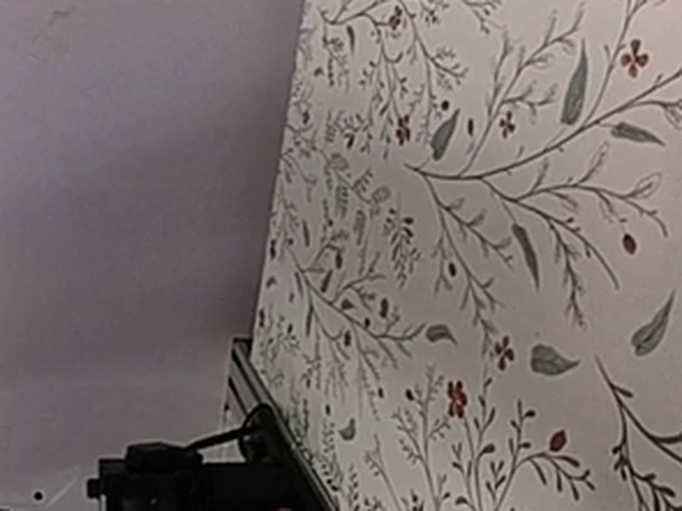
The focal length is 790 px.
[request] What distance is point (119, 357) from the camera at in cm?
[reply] 74 cm.
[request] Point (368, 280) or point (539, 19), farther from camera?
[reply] Point (368, 280).
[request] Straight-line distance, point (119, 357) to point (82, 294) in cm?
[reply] 7 cm.
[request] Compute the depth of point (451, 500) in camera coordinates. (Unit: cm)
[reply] 37 cm.
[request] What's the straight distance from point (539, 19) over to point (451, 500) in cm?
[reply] 23 cm.
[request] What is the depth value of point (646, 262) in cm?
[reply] 27 cm.
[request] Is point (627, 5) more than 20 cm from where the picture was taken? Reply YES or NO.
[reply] YES.
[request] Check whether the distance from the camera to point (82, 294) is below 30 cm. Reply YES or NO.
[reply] NO.
